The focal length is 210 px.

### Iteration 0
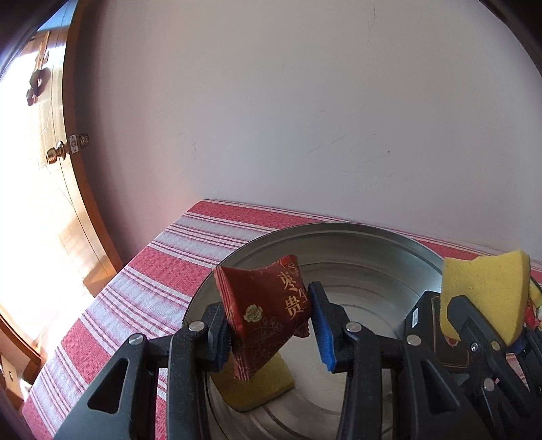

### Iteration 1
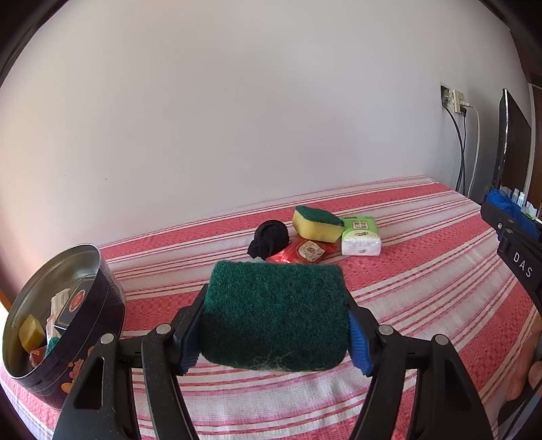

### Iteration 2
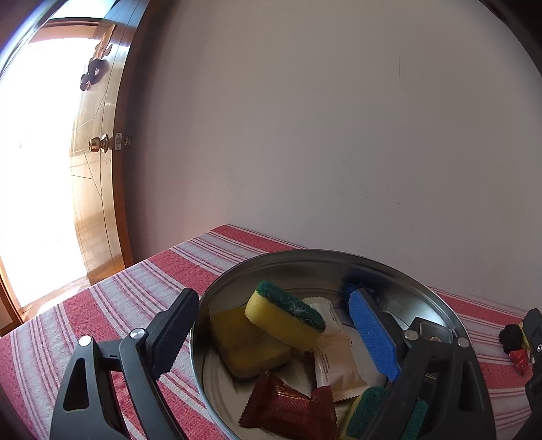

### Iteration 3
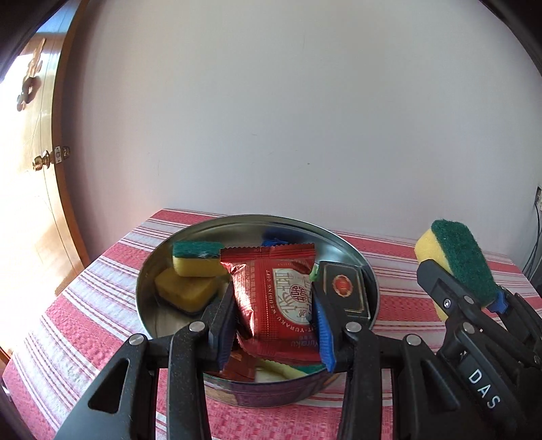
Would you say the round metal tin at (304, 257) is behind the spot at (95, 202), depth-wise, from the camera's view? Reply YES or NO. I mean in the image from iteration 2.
NO.
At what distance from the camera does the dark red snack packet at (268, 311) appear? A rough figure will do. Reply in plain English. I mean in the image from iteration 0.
The distance from the camera to the dark red snack packet at (268, 311) is 8 centimeters.
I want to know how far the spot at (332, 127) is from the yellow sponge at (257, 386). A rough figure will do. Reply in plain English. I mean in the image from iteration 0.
The 3D distance between the spot at (332, 127) and the yellow sponge at (257, 386) comes to 33 centimeters.
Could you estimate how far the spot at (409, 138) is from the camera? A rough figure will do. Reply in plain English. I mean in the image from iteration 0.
The range from the camera to the spot at (409, 138) is 25 centimeters.
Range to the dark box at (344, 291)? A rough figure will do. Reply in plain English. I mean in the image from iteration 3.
The dark box at (344, 291) appears at a camera distance of 20 centimeters.
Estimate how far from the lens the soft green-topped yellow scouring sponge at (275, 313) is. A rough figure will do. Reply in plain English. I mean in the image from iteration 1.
From where the picture was taken, the soft green-topped yellow scouring sponge at (275, 313) is about 9 centimeters away.
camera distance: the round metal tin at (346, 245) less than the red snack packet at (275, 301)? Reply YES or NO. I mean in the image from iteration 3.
NO.
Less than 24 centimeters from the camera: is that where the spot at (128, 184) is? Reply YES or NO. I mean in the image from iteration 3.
NO.
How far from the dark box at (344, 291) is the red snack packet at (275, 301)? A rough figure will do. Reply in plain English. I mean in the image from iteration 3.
The distance separating the red snack packet at (275, 301) and the dark box at (344, 291) is roughly 13 centimeters.
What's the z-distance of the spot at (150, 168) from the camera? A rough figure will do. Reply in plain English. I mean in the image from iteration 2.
From the lens, the spot at (150, 168) is about 56 centimeters away.
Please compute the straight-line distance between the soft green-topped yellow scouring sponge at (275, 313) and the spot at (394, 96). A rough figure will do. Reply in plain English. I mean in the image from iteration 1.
A string stretched from the soft green-topped yellow scouring sponge at (275, 313) to the spot at (394, 96) would measure 54 centimeters.
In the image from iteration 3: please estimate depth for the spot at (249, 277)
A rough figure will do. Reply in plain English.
Relative to the camera, the spot at (249, 277) sits at a depth of 10 centimeters.
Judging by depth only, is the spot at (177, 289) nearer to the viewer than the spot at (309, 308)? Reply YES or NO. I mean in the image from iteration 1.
NO.
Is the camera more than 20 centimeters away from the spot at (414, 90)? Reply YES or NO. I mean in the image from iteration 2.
YES.
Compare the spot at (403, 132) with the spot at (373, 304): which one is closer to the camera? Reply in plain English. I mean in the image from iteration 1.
Checking the spot at (403, 132) against the spot at (373, 304), the one with less depth is the spot at (373, 304).
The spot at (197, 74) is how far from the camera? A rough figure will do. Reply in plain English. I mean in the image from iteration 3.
From where the picture was taken, the spot at (197, 74) is about 32 centimeters away.
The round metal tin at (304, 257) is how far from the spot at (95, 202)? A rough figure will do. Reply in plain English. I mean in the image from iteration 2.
The distance separating the spot at (95, 202) and the round metal tin at (304, 257) is roughly 81 centimeters.
